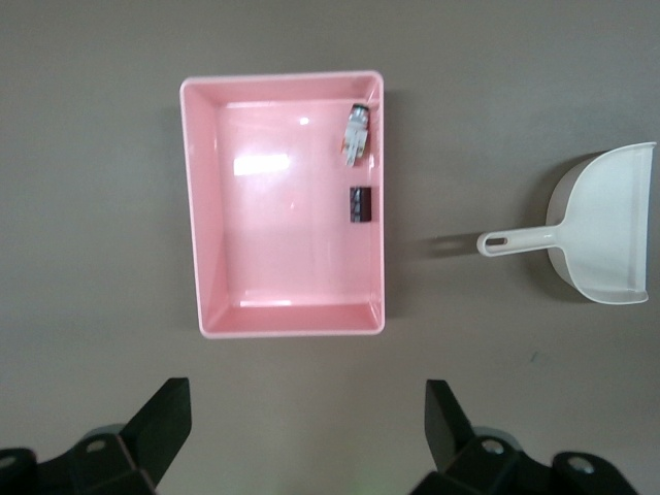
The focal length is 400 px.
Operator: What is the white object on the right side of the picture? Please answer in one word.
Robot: Dustpan
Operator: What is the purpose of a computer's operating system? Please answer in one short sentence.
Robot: An operating system manages a computer's hardware and allows other programs to run.
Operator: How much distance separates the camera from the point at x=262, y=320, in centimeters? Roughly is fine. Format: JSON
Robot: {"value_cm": 55}
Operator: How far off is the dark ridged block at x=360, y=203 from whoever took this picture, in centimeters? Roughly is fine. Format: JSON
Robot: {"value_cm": 57}
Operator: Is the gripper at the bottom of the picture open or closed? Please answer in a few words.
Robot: It is open.
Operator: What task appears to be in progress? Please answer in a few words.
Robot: Possibly sorting or picking up small items.
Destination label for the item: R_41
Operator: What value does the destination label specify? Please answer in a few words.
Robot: R_41
